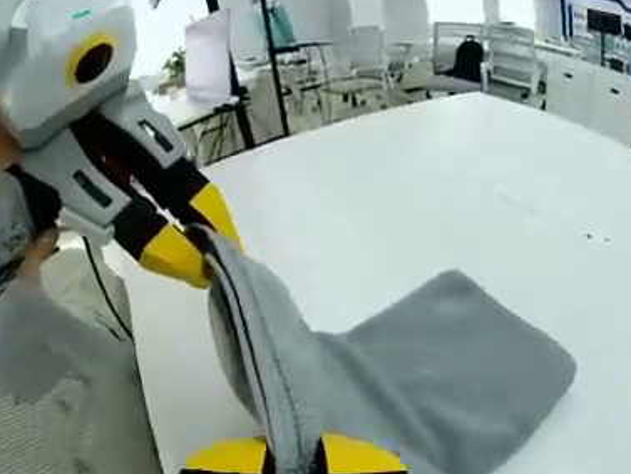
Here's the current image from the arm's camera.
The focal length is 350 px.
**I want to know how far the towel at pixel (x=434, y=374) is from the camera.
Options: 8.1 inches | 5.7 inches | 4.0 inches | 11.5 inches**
11.5 inches

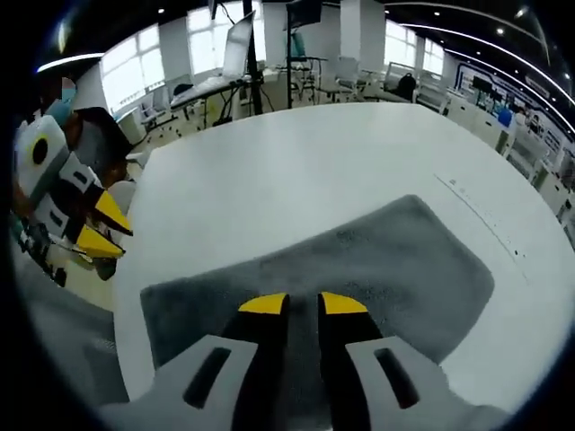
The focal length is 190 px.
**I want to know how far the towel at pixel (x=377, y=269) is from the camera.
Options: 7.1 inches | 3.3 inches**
7.1 inches

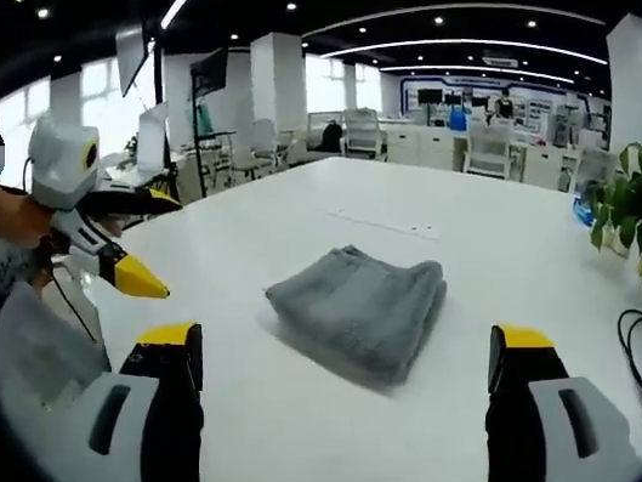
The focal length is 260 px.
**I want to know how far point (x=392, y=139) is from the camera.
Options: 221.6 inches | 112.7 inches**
112.7 inches

